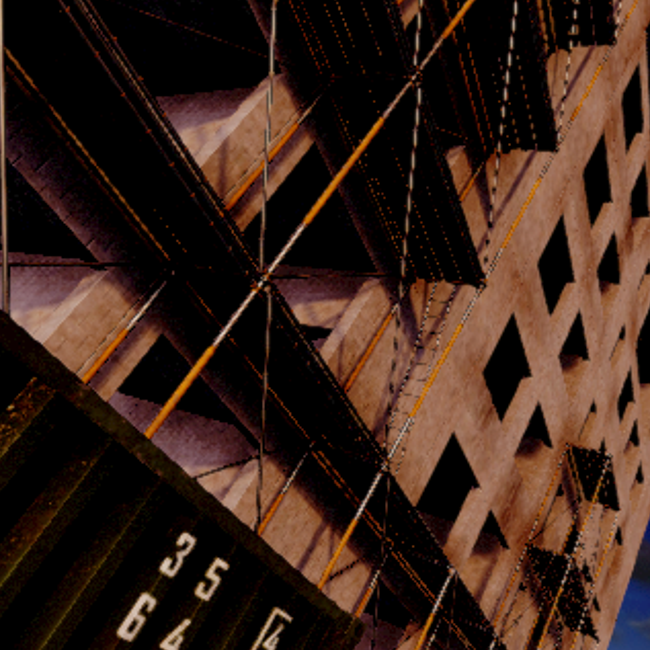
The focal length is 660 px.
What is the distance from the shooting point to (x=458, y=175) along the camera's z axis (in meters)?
14.3

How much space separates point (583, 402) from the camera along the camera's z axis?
23.7m

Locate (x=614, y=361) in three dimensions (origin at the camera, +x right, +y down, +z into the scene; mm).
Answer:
(12367, 1637, 26849)

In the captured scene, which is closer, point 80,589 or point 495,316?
point 80,589

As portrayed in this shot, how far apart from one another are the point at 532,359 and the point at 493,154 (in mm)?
6526

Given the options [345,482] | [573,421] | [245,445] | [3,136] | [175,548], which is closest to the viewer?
[175,548]

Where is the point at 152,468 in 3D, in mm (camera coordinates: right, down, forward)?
(-586, 510, 2295)

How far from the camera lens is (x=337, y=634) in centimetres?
319

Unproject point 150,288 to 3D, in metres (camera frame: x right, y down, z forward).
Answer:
(-2.13, -0.40, 8.58)

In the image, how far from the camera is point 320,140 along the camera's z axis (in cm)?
1076

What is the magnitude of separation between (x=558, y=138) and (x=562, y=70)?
5362mm

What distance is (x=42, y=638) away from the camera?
2043 mm

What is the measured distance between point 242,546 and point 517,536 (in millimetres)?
19646

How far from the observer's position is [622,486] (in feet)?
102

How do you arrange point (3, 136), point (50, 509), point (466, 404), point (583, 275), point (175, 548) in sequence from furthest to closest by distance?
1. point (583, 275)
2. point (466, 404)
3. point (3, 136)
4. point (175, 548)
5. point (50, 509)

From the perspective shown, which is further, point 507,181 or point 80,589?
point 507,181

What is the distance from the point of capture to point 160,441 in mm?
12476

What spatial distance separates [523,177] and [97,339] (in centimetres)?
1241

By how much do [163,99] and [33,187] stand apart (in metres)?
5.74

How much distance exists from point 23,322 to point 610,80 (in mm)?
19288

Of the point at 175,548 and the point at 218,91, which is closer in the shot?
the point at 175,548

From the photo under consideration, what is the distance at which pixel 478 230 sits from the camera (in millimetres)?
15330

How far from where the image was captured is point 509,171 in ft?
53.2
